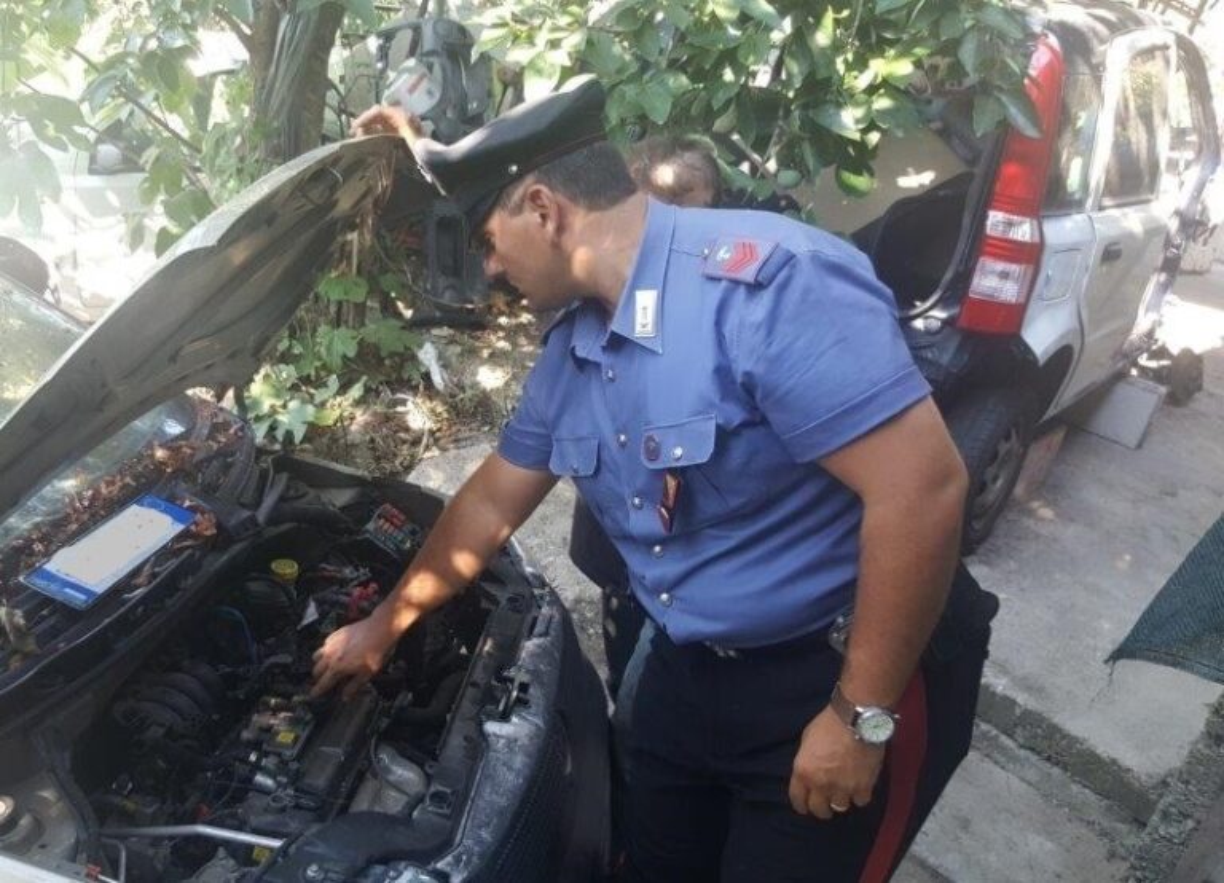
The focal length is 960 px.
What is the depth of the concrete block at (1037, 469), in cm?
398.2
